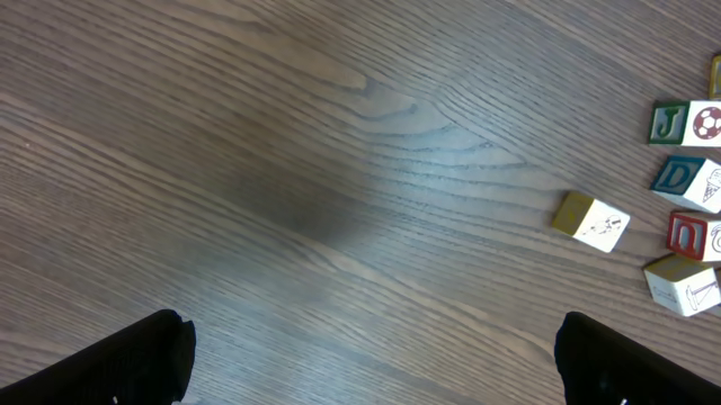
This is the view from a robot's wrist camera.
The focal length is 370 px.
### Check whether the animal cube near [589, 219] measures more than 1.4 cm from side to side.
yes

